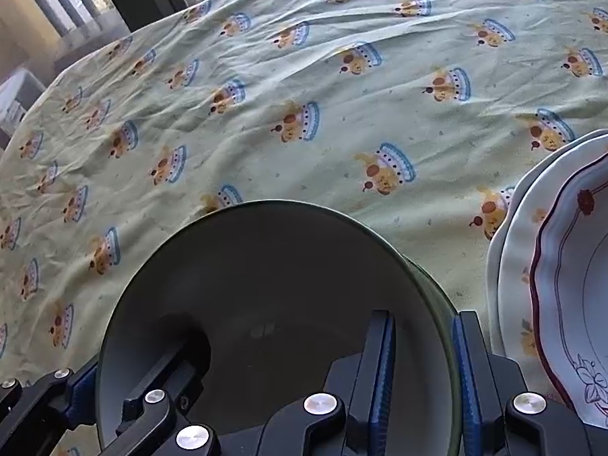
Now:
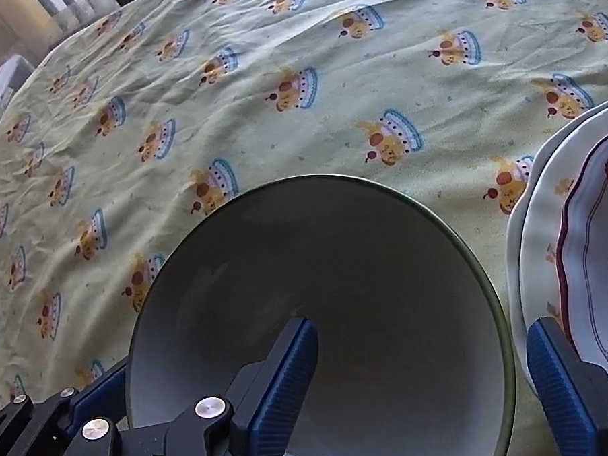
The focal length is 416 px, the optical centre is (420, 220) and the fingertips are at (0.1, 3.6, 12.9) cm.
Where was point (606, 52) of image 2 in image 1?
[589, 87]
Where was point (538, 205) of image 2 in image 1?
[517, 232]
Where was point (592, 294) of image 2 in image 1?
[562, 312]
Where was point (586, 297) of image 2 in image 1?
[556, 314]
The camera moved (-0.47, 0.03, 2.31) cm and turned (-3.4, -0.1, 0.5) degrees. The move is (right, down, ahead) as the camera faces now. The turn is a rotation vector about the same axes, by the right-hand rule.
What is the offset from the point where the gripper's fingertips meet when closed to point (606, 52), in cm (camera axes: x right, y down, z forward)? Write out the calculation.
Same point in image 1: (589, 87)
Lens distortion: too large to triangulate
Estimated depth ≈ 26.8 cm
Right of the camera ≈ 13.8 cm
Down from the camera ≈ -12.4 cm
From the fingertips = (right, down, depth) − fingertips = (13.8, -12.4, 26.8) − (0.1, 3.6, 12.9) = (13.7, -16.0, 13.9) cm
Would the fingertips close on that exact spot? no
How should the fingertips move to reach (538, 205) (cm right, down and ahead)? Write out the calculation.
Same point in image 1: (517, 232)
Lens distortion: too large to triangulate
Estimated depth ≈ 18.1 cm
Right of the camera ≈ 5.3 cm
Down from the camera ≈ -0.7 cm
From the fingertips = (right, down, depth) − fingertips = (5.3, -0.7, 18.1) − (0.1, 3.6, 12.9) = (5.2, -4.3, 5.2) cm
Would the fingertips close on that exact spot? no
